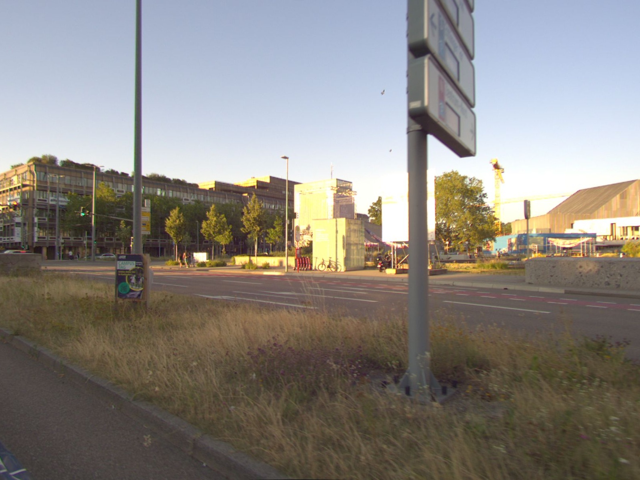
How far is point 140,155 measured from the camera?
7783mm

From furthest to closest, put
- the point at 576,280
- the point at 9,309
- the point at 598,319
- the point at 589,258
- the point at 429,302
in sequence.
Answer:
the point at 589,258
the point at 576,280
the point at 429,302
the point at 598,319
the point at 9,309

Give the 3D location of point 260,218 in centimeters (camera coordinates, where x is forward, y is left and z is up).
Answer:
(3702, 559, 198)

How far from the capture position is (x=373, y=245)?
61.3m

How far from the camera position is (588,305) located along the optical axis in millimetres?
12727

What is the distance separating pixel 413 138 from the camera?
385cm

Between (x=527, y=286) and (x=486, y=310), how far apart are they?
10005mm

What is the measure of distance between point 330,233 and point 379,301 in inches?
813

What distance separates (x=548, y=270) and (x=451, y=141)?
776 inches

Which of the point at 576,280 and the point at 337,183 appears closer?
the point at 576,280

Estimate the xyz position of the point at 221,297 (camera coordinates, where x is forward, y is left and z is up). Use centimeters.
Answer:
(1195, 298, -170)

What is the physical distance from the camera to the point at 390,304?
11.3m

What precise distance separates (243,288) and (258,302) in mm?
5844

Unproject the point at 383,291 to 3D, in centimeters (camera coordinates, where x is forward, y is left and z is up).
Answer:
(1622, -252, -203)

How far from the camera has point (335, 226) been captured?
32.5 meters

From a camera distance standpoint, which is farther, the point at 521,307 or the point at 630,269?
the point at 630,269

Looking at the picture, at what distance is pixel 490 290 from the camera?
18403 millimetres

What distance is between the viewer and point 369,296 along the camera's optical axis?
14.1 m

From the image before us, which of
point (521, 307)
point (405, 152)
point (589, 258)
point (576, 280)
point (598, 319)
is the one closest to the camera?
point (405, 152)

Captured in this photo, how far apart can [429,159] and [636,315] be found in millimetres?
10043

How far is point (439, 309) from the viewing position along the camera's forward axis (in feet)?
34.1

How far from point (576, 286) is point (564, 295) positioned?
14.1 feet

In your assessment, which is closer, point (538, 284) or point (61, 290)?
point (61, 290)
